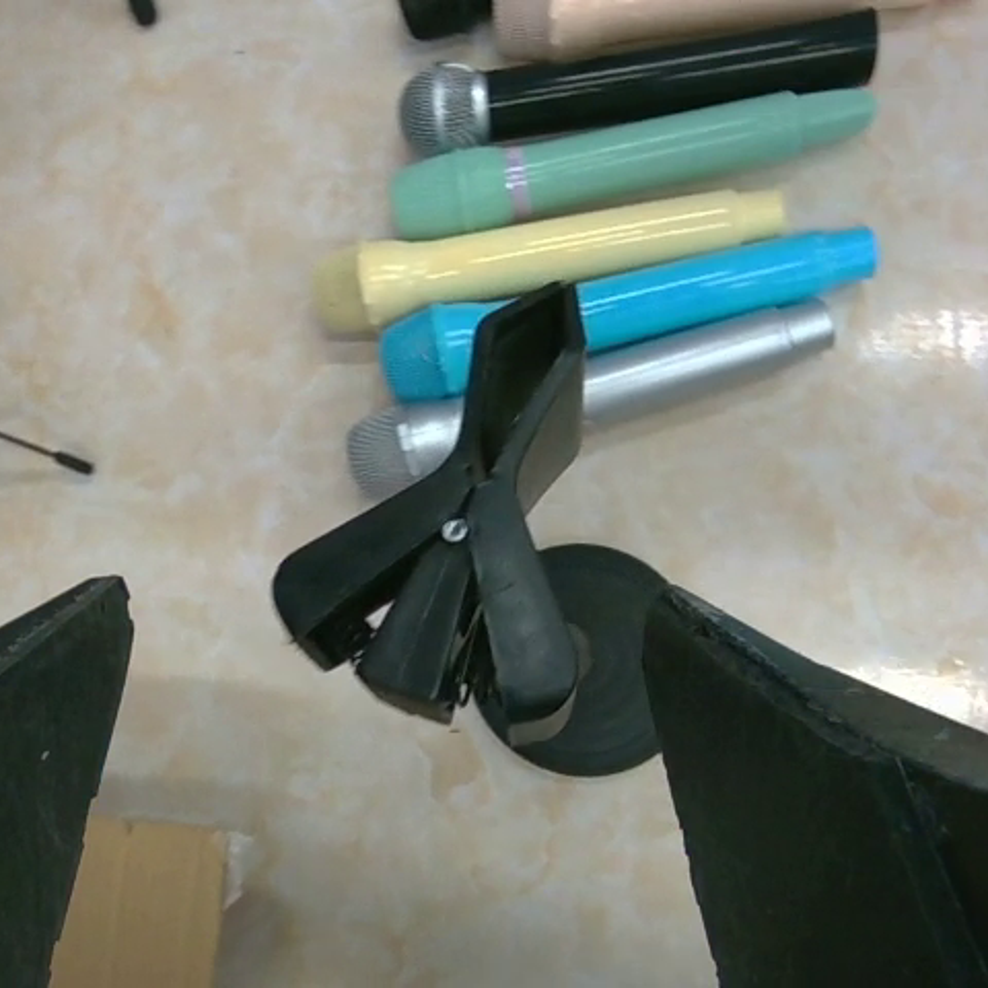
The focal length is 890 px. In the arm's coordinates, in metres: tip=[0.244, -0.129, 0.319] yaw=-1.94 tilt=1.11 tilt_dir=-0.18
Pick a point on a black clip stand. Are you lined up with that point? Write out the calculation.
Black clip stand: pixel (492, 632)
Spot straight below the gripper: (376, 609)
Error right in the picture ≈ 0.021 m
Error up in the picture ≈ -0.005 m
Picture right, in the arm's axes = (cos(yaw), sin(yaw)) = (cos(-1.94), sin(-1.94)) = (-0.361, -0.933)
Picture up, in the arm's axes = (-sin(yaw), cos(yaw)) = (0.933, -0.361)
Move = error right × picture right + error up × picture up = 0.021 × (-0.361, -0.933) + (-0.005) × (0.933, -0.361) = (-0.012, -0.018) m
Target = tip + move = (0.244, -0.129) + (-0.012, -0.018) = (0.232, -0.147) m
Length of the move = √((-0.012)² + (-0.018)²) = 0.022 m
Lined up (within 0.02 m)? 0.022 ≥ 0.02, so no
